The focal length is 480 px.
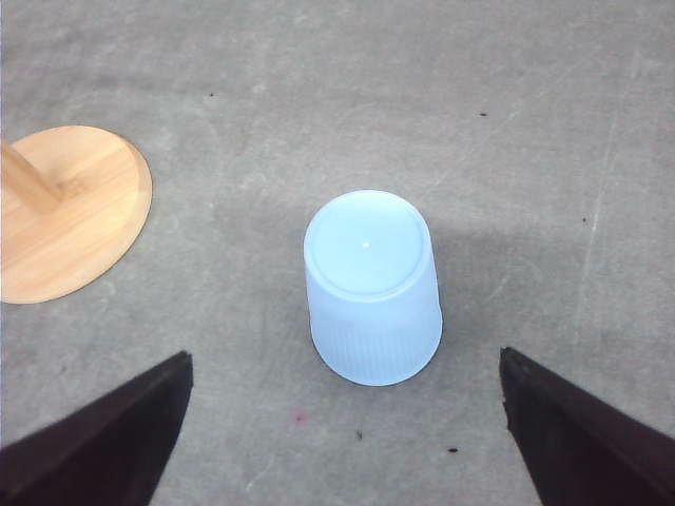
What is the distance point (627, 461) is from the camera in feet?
0.251

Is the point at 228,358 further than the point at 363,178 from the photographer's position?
No

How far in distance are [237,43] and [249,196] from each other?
165mm

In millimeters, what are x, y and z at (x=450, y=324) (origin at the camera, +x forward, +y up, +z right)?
(302, -46, 66)

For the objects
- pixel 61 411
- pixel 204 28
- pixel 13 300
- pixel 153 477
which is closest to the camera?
pixel 153 477

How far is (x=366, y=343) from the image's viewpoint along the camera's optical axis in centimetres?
23.4

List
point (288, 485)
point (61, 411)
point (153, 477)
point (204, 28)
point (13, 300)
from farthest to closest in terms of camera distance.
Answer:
point (204, 28) > point (13, 300) > point (61, 411) > point (288, 485) > point (153, 477)

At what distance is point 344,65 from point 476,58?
11.0 centimetres

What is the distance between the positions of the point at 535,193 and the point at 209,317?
9.47 inches

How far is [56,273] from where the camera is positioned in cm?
33.2

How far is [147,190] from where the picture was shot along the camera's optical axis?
361mm

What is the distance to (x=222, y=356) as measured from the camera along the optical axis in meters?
0.304

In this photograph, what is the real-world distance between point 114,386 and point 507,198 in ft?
0.949

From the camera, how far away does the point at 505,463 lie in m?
0.264

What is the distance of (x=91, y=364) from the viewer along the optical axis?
12.19 inches

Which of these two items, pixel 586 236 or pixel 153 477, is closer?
pixel 153 477

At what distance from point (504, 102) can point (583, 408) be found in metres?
0.329

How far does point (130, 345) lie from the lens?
12.33 inches

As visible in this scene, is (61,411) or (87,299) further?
(87,299)

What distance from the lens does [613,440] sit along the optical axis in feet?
0.265

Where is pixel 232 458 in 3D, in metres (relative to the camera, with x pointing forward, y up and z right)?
(0.277, -0.120, -0.066)

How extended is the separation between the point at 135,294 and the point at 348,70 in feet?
0.811

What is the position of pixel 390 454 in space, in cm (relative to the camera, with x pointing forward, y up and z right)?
(27.1, -11.5, 2.5)
